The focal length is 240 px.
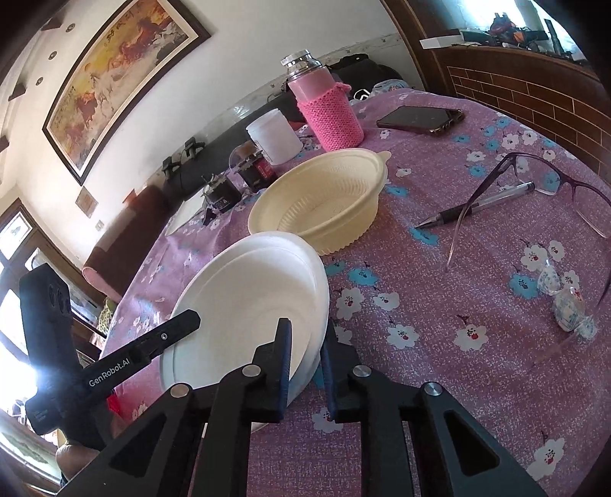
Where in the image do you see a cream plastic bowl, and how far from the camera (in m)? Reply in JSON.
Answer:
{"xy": [325, 203], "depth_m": 0.271}

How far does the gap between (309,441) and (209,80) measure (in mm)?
1889

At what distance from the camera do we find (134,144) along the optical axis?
55.56 inches

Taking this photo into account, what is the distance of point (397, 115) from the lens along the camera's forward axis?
0.33 metres

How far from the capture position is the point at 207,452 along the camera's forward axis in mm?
41

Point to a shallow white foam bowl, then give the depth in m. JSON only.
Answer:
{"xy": [244, 306], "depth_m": 0.195}

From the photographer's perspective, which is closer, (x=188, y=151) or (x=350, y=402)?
(x=350, y=402)

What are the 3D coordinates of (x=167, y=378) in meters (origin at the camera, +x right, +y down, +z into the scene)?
(-0.101, 0.087, 0.141)

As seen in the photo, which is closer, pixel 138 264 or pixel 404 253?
pixel 404 253

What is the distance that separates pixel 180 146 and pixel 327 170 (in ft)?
5.87

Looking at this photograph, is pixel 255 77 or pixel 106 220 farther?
pixel 106 220

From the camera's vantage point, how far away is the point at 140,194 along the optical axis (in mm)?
1529

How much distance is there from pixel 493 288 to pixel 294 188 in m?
0.23

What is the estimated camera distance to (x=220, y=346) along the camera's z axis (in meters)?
0.18

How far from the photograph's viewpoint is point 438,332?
0.12 meters

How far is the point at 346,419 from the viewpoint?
0.211 ft

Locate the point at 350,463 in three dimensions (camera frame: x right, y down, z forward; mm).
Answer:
(28, 112, 94)

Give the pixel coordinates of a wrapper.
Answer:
[565,302]

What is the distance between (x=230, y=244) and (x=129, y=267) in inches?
54.98

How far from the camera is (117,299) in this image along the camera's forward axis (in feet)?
3.86
